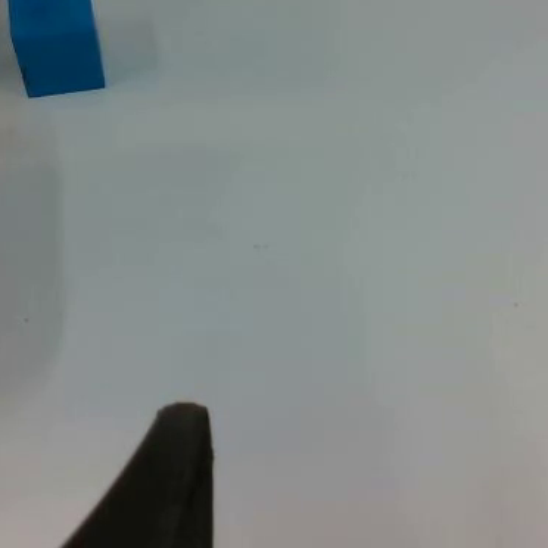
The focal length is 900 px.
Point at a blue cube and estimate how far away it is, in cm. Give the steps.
Pixel: (58, 37)
Endpoints: (12, 42), (95, 31)
Size in the image = sqrt((95 - 12)^2 + (42 - 31)^2) = 84 px
Physical size ≈ 4.8 cm
Depth = focal length * physical size / size in the image = 900 * 4.8 / 84 = 51.4 cm
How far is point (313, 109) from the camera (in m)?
0.55
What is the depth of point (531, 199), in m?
0.50
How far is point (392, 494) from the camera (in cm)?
39.6
